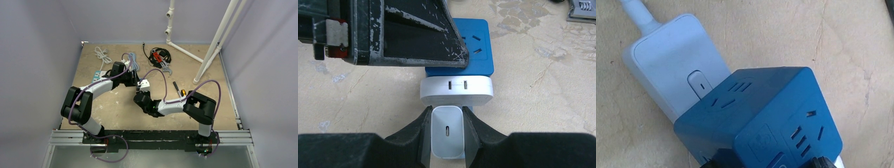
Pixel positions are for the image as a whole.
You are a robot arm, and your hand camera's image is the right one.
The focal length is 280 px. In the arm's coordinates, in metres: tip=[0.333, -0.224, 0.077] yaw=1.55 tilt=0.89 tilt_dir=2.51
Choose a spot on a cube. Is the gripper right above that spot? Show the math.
Cube: at (762, 120)
Spot straight below the gripper: (768, 162)
Gap right in the image ≈ -0.015 m
Gap up in the image ≈ 0.026 m
Image right, in the arm's axes = (cos(yaw), sin(yaw)) = (cos(1.55), sin(1.55)) = (0.021, 1.000)
Image up, in the arm's axes = (-sin(yaw), cos(yaw)) = (-1.000, 0.021)
Move = gap right · image right + gap up · image up = -0.015 · (0.021, 1.000) + 0.026 · (-1.000, 0.021) = (-0.026, -0.014) m
Target = tip + move = (0.333, -0.224) + (-0.026, -0.014) = (0.307, -0.238) m
Length of the move = √((-0.026)² + (-0.014)²) = 0.030 m
Lined up (within 0.02 m)? 0.030 ≥ 0.02, so no
